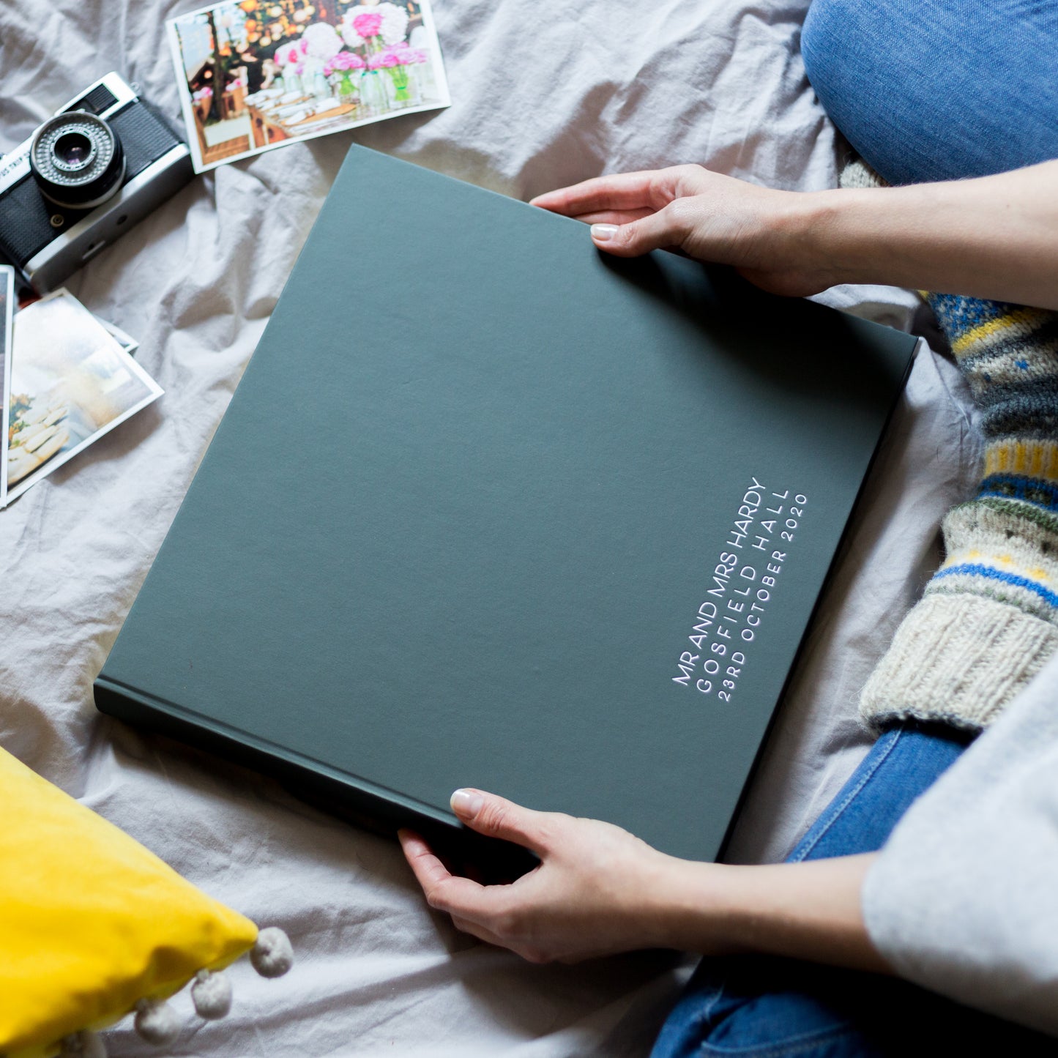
The breadth of the camera lens located at <77, 159> is about 55 mm.
